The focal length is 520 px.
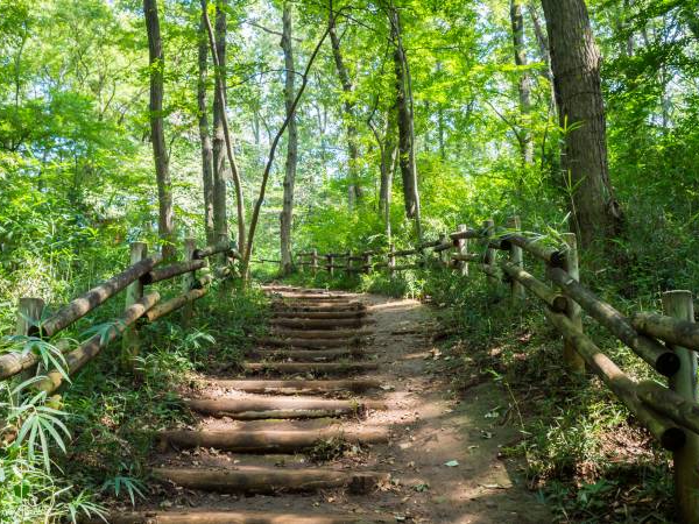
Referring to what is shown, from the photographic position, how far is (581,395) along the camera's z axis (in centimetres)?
355

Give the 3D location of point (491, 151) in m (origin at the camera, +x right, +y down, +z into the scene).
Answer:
(7.02, -5.46, 26.15)

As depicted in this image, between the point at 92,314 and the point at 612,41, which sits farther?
the point at 612,41

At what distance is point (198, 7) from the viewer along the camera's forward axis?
1054 cm

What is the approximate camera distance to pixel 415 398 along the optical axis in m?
5.02

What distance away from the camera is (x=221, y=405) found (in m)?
4.66

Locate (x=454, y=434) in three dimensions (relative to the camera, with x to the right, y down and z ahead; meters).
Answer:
(0.83, 1.36, 4.14)

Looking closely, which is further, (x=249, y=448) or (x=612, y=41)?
(x=612, y=41)

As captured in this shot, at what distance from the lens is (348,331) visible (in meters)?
7.53

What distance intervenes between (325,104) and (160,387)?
53.1 ft

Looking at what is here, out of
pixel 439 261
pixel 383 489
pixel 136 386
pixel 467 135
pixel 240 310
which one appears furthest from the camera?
pixel 467 135

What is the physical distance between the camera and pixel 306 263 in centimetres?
1836

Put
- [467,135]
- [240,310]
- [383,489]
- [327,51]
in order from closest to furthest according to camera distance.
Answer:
[383,489] < [240,310] < [467,135] < [327,51]

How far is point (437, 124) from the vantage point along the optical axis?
54.5 ft

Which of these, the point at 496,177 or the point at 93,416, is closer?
the point at 93,416

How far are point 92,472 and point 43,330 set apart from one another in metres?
0.99

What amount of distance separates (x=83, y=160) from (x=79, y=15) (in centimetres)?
993

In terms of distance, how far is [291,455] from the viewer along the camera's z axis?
406 centimetres

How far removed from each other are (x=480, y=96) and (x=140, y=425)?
1126 cm

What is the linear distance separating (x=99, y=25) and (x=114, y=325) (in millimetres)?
19567

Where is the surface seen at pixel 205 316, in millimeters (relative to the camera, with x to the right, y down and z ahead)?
(-1828, 687, 6605)

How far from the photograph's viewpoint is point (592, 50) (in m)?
5.63

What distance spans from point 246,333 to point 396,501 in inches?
152
